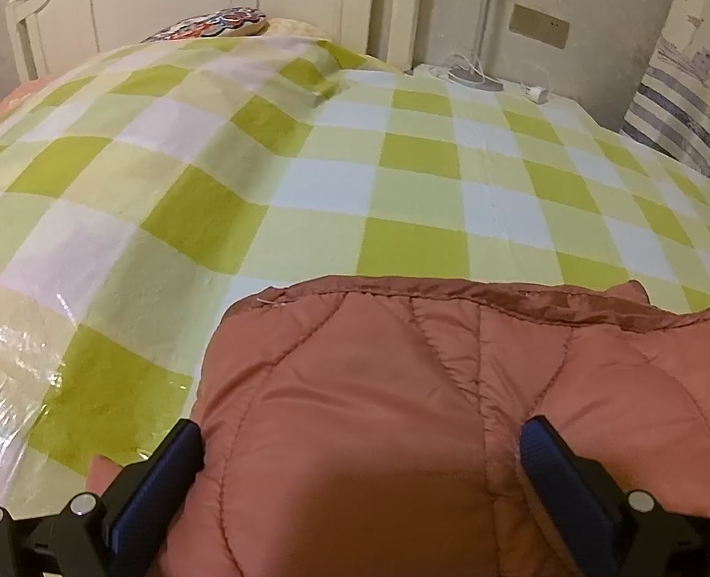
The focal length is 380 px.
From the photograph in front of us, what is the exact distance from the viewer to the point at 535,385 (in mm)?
114

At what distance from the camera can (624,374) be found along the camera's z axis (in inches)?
4.32

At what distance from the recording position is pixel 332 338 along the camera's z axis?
12.0cm

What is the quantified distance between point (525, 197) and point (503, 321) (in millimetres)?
153

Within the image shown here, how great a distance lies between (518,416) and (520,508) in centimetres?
2.9

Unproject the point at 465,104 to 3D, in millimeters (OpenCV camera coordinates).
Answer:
(111, -190, 348)

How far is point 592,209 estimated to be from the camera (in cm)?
24.5

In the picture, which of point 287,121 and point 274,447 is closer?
point 274,447

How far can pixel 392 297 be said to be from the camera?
0.436ft

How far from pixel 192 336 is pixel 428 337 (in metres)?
0.096

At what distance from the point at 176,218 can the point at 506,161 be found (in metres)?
0.239

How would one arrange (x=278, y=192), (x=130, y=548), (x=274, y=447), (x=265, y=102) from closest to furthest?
(x=130, y=548)
(x=274, y=447)
(x=278, y=192)
(x=265, y=102)

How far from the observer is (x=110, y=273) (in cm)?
14.4

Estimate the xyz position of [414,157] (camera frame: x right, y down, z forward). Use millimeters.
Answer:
(42, -95, 264)

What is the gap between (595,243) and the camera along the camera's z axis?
218 millimetres

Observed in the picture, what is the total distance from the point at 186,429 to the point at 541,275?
0.608 feet

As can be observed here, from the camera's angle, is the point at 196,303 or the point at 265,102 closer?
the point at 196,303

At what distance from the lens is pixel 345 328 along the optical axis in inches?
4.84

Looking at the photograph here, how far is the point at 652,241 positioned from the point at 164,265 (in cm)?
32.7

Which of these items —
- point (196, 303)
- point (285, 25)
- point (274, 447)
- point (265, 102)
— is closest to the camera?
point (274, 447)

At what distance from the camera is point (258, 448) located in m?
0.097

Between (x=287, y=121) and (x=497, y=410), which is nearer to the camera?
(x=497, y=410)

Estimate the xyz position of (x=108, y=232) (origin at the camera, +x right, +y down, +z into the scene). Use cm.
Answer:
(-11.7, -2.9, 15.4)
